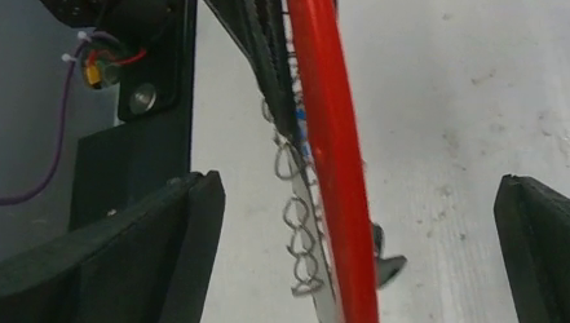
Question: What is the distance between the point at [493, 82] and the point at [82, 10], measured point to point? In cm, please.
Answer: 33.9 centimeters

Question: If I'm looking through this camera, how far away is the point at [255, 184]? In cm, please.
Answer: 45.5 centimeters

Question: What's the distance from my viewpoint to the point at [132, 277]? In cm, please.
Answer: 10.0 centimeters

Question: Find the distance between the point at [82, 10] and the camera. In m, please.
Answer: 0.487 meters

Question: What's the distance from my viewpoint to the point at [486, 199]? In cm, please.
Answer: 35.2 centimeters

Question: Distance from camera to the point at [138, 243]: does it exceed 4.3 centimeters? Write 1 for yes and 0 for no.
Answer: 1

